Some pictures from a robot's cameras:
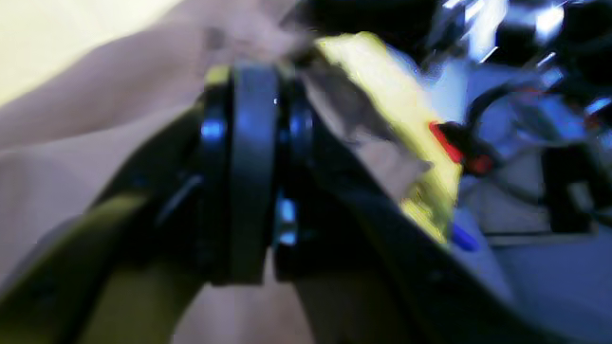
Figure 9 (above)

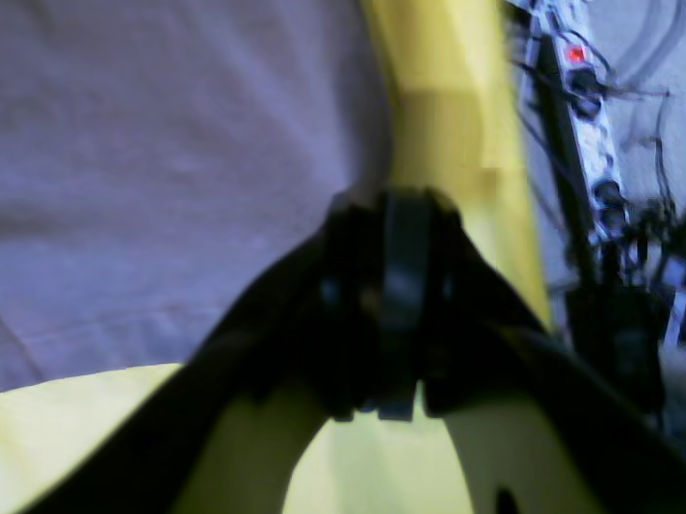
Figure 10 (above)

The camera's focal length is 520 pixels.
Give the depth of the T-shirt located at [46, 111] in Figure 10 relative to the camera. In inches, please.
7.7

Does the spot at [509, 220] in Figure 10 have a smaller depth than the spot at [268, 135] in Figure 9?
no

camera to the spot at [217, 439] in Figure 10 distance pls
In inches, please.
2.5

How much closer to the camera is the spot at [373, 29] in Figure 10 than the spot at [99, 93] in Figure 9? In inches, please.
2.6

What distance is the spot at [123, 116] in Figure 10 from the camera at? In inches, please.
7.4

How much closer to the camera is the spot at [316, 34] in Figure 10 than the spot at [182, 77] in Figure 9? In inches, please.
4.3

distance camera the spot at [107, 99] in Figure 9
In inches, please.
8.9

